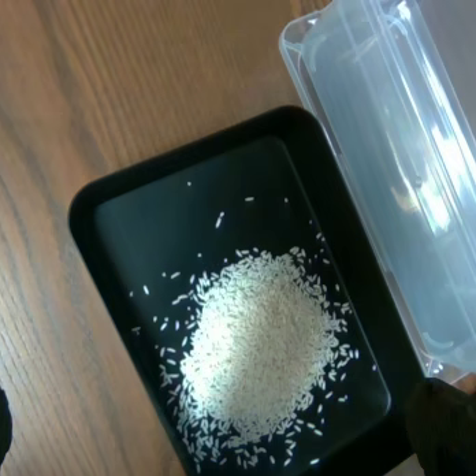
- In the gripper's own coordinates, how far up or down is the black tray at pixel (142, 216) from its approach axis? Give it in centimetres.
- down: 4.6 cm
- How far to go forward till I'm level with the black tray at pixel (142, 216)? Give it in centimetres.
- approx. 21.8 cm
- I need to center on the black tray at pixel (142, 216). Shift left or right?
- left
